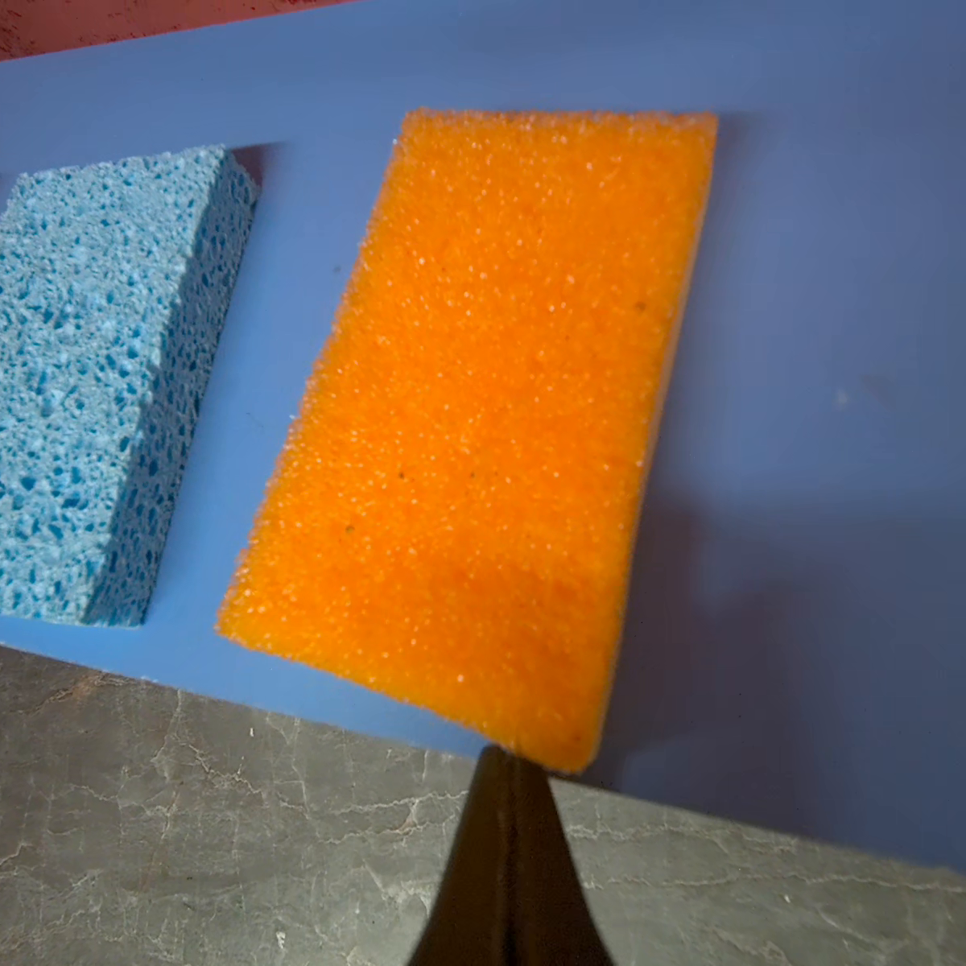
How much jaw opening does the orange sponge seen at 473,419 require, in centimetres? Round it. 7
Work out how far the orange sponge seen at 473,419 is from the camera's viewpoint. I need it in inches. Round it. 4
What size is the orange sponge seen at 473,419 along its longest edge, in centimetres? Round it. 11
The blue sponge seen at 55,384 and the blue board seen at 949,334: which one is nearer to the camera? blue board
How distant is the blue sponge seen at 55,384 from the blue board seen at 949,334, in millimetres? 199
